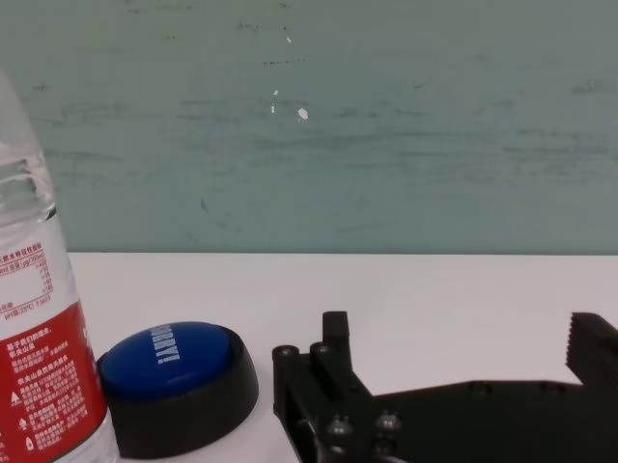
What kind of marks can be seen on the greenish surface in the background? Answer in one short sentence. It has dark horizontal scuffs and a few small pale chips.
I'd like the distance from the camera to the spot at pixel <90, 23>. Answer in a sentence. As far as I can tell, the spot at pixel <90, 23> is 506 mm from the camera.
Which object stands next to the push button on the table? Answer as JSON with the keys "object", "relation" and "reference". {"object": "bottle", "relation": "next to", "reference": "push button"}
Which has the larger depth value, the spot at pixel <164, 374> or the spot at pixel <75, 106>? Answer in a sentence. Of the spot at pixel <164, 374> and the spot at pixel <75, 106>, the one farther from the camera is the spot at pixel <75, 106>.
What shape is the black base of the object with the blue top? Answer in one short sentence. The black base is round.
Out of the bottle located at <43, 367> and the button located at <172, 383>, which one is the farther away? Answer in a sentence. Ranking the bottle located at <43, 367> and the button located at <172, 383> by depth, the farther comes out as the button.
